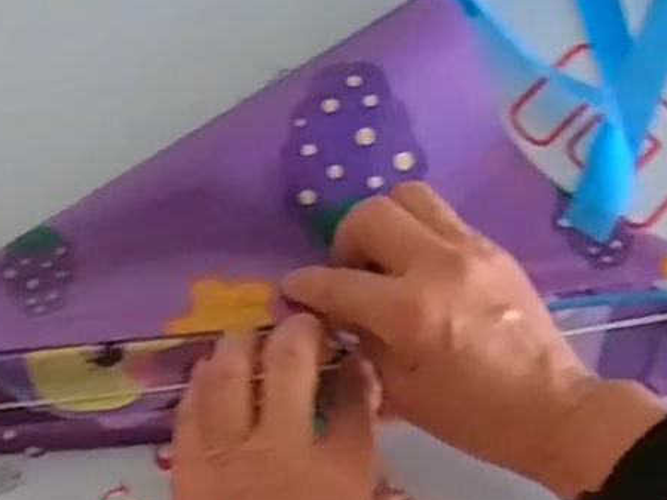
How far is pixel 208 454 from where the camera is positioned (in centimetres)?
36.7

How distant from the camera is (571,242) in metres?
0.47

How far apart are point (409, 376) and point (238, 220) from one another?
0.12m

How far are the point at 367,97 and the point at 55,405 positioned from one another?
0.688 feet

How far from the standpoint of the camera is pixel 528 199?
0.48m

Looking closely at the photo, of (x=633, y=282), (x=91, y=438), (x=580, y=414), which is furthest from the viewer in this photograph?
(x=633, y=282)

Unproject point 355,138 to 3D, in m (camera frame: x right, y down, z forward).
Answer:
(0.010, -0.054, 0.461)

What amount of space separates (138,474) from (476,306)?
0.17 meters

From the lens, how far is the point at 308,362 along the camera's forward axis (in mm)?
374

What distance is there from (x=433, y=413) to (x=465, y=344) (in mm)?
33

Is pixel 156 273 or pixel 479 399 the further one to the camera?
pixel 156 273

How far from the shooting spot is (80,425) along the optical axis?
16.25 inches

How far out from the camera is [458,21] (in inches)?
18.91

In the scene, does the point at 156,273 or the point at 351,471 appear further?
the point at 156,273

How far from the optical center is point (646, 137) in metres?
0.50

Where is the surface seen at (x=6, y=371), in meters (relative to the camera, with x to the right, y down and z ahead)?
(-0.151, 0.056, 0.421)

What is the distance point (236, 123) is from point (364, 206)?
8.9 cm

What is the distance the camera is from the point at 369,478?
375 mm

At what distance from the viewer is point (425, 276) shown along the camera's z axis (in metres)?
0.38

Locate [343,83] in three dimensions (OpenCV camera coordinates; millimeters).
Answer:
(5, -81, 460)

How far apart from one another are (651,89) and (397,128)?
0.457 ft

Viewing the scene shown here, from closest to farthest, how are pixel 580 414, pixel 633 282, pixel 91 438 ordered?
pixel 580 414
pixel 91 438
pixel 633 282

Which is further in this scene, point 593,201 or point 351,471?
point 593,201
